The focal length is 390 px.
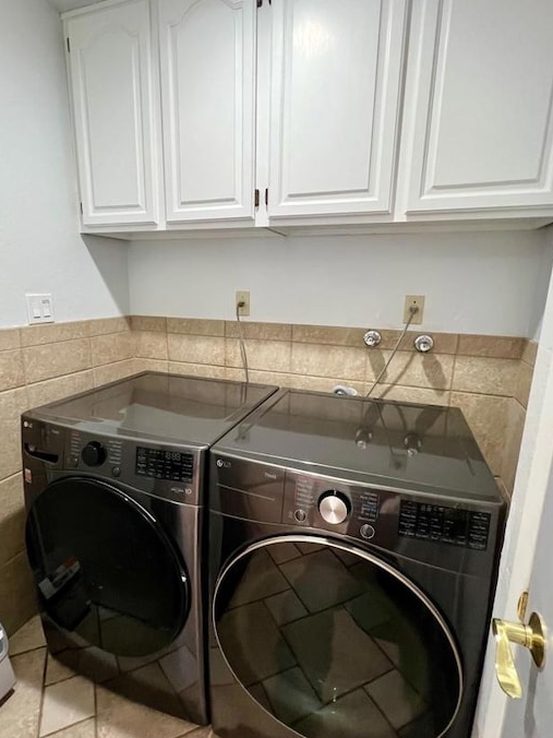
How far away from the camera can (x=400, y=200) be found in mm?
1177

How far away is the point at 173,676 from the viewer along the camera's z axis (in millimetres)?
1188

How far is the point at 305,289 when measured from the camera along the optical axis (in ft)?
5.32

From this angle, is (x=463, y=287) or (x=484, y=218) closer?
(x=484, y=218)

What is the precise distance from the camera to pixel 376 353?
1.55 meters

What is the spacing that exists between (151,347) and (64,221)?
2.19ft

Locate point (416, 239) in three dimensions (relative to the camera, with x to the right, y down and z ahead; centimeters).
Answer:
(51, -48, 145)

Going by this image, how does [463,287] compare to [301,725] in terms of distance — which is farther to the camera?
[463,287]

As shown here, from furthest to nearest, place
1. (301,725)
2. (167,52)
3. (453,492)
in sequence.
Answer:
(167,52) > (301,725) > (453,492)

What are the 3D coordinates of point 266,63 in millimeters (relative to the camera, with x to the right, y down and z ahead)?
(-34, -956, 1205)

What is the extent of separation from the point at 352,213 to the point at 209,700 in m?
1.59

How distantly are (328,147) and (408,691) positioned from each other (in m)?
1.45

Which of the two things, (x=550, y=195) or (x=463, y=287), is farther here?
(x=463, y=287)

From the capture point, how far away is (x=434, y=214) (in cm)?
116

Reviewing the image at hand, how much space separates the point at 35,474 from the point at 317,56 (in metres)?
1.54

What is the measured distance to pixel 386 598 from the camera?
87 centimetres

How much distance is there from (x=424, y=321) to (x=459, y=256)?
254mm

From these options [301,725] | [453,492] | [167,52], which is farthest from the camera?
[167,52]

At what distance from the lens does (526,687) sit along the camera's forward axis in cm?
56

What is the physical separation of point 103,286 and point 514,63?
163cm

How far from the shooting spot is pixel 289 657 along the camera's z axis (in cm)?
100

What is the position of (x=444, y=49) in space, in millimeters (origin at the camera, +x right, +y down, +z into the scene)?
(447, -856, 1053)

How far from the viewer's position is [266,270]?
1.66m
